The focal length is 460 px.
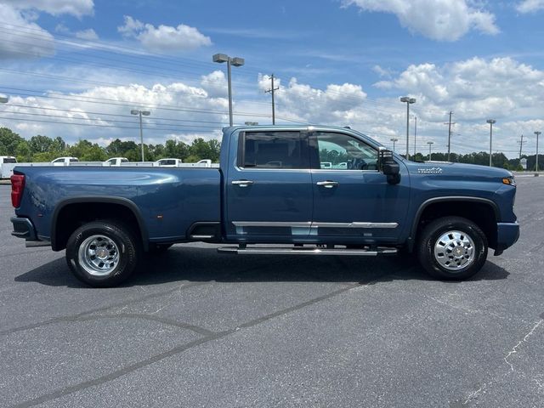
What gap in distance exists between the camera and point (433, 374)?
3.47 metres

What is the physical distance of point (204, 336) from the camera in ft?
13.9

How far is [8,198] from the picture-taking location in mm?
20109

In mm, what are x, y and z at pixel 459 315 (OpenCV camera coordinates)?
(1918, 1144, 4715)

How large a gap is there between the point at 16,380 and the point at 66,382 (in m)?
0.39

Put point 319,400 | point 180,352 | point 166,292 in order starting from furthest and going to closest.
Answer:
1. point 166,292
2. point 180,352
3. point 319,400

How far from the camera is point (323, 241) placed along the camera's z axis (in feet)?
19.5

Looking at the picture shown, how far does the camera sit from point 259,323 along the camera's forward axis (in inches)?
178

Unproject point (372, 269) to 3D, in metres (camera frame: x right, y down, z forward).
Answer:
(1.45, 0.95, 6.65)

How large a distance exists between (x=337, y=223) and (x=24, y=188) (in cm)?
395

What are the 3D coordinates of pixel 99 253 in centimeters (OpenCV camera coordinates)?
(-218, 63, 582)

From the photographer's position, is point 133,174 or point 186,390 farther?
point 133,174

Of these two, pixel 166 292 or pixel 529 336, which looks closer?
pixel 529 336

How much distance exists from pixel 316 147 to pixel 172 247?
148 inches

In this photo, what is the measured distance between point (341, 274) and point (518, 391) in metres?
3.29

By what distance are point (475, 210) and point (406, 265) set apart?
131 centimetres

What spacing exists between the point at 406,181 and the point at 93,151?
8032cm

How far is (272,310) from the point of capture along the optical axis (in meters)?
4.90

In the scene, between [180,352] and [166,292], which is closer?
[180,352]

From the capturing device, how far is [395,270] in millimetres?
6578

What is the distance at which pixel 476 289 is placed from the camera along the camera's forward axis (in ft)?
18.6

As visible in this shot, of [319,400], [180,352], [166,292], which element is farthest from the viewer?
[166,292]

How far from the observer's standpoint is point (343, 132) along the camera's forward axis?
6000 millimetres
